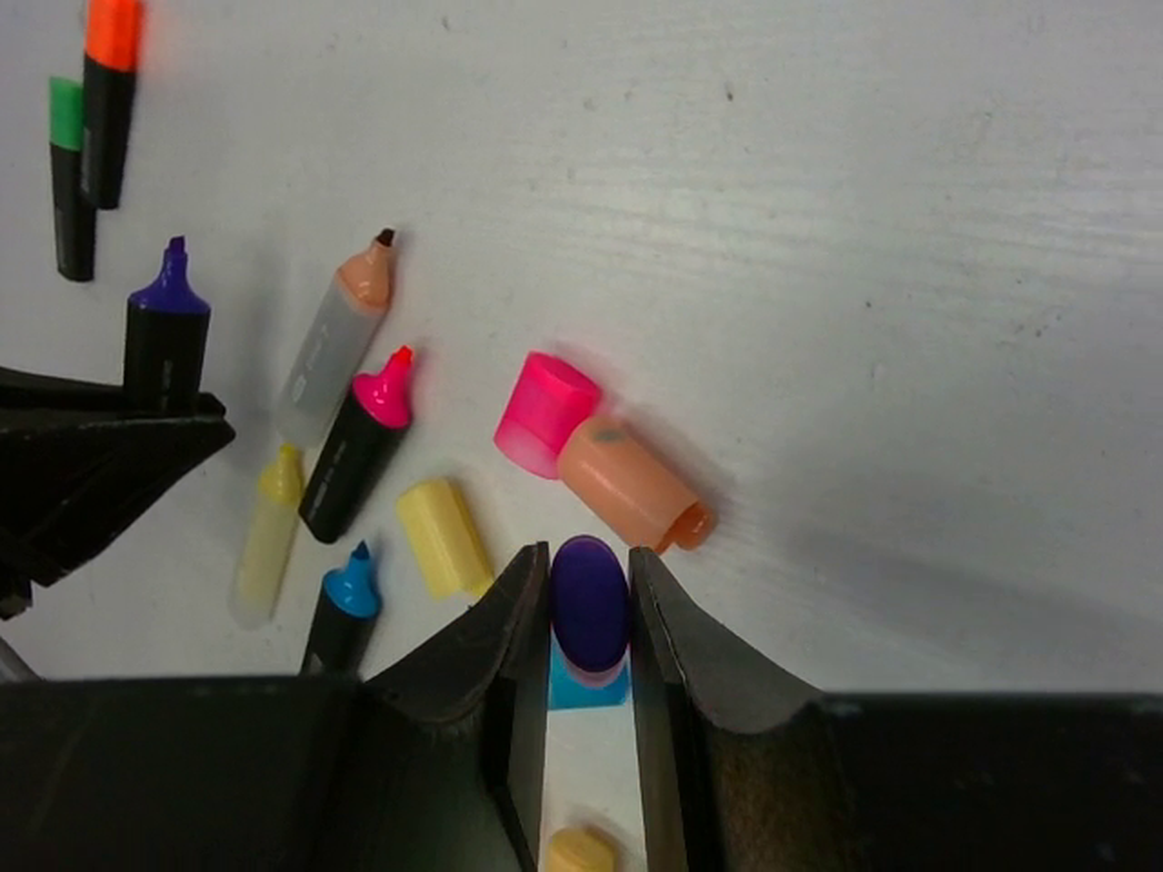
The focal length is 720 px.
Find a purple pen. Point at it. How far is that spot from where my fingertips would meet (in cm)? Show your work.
Where the fingertips would meet: pixel (589, 533), depth ~ 14.9 cm
Purple pen: pixel (168, 317), depth ~ 26.0 cm
Forward = object depth - fingertip depth = 26.0 - 14.9 = 11.1 cm
Right of the fingertips ~ -15.6 cm
Down from the fingertips ~ -6.6 cm
Straight-line distance = sqrt(forward**2 + right**2 + down**2) = sqrt(11.1**2 + (-15.6)**2 + (-6.6)**2) = 20.3 cm
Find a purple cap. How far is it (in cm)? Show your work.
Location: (587, 580)
Opposite edges: (590, 536), (590, 673)
Span in pixels = 673 - 536 = 137 px
Actual span ~ 2.6 cm
Distance from the camera = focal length * actual span / span in pixels = 720 * 2.6 / 137 = 13.7 cm
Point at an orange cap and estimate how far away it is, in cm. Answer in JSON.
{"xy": [119, 55], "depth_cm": 33.5}
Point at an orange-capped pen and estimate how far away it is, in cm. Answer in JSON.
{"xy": [102, 162], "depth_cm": 35.8}
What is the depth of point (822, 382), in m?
0.175
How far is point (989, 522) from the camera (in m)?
0.158
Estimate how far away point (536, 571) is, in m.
0.125
